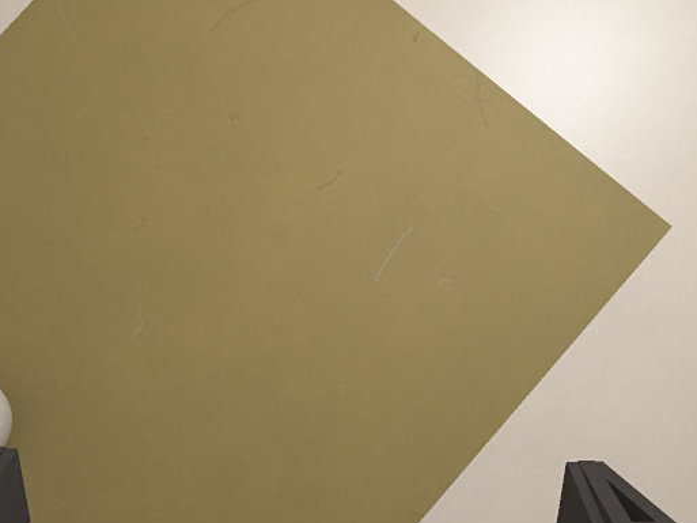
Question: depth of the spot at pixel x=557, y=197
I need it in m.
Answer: 0.304 m

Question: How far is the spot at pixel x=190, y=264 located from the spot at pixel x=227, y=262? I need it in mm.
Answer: 16 mm

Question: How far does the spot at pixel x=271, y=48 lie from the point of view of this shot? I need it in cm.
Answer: 31.8 cm

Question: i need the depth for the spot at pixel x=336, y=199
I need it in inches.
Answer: 12.2 in

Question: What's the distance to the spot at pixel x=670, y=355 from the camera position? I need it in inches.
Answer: 11.7 in

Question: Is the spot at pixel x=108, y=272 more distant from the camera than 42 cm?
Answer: no

